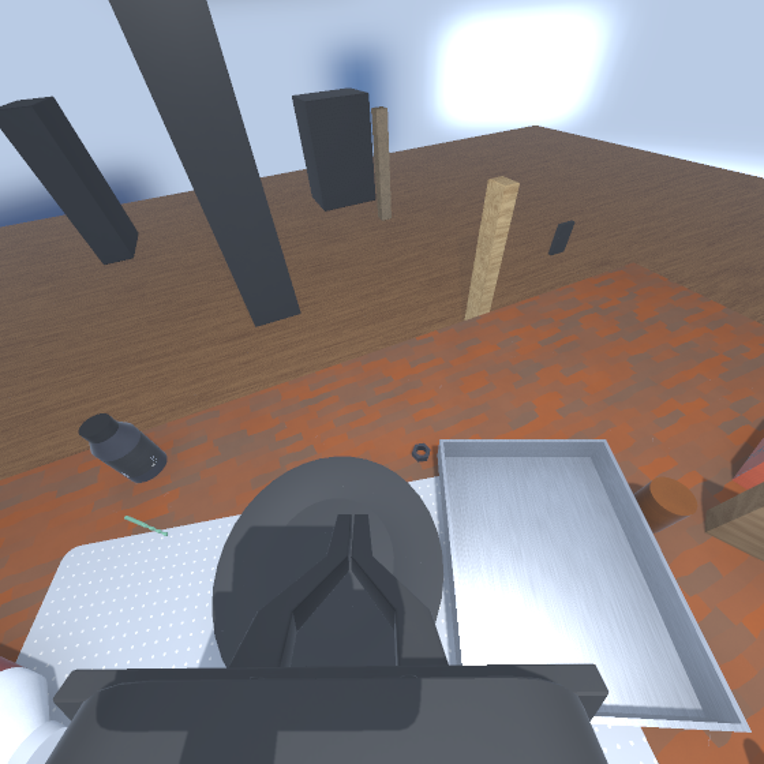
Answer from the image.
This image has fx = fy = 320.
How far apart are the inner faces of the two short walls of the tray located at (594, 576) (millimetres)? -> 211
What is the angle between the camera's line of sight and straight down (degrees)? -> 42
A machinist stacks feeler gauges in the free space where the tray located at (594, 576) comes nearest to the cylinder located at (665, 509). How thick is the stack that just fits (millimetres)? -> 8
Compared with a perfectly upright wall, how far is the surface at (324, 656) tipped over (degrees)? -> 70
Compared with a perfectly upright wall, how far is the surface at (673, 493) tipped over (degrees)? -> 90
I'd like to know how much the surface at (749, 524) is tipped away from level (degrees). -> 90
